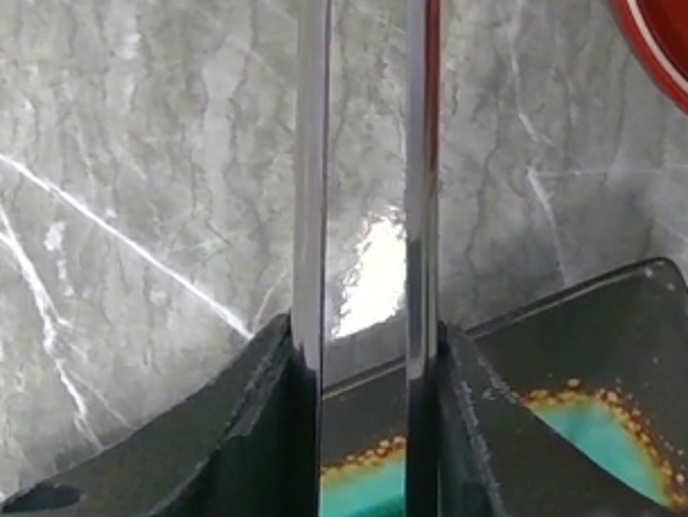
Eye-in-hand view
(1) What distance is the spot at pixel column 522, row 430 from the camera at in cm? Round it. Number only.
Solution: 10
(2) What depth does the camera see the spot at pixel column 217, row 292 at in cm? Round it. Number only.
Solution: 25
(3) closer one? the spot at pixel column 298, row 513 / the spot at pixel column 48, row 439
Solution: spot at pixel column 298, row 513
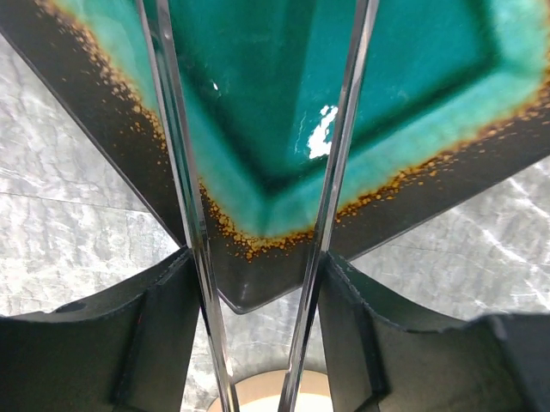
(4) What distance is the spot at pixel column 213, row 276 from the camera at in cm? Round it. Number only.
Solution: 16
(5) What depth does the camera see the spot at pixel column 212, row 57 at in cm? Round it. Number only.
Solution: 14
(6) closer one? the spot at pixel column 170, row 354 / the spot at pixel column 84, row 129
Solution: spot at pixel column 170, row 354
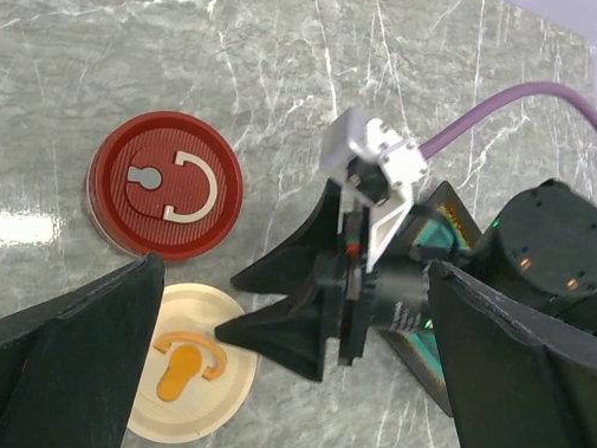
(7) What distance is the spot at pixel column 316, row 32 from the camera at in cm? Round it. Number only.
Solution: 53
(8) What depth does the camera see the spot at pixel column 174, row 258 at in cm? Round it. Number only.
Solution: 35
(9) closer one? the spot at pixel column 306, row 134 / the spot at pixel column 166, row 395
Solution: spot at pixel column 166, row 395
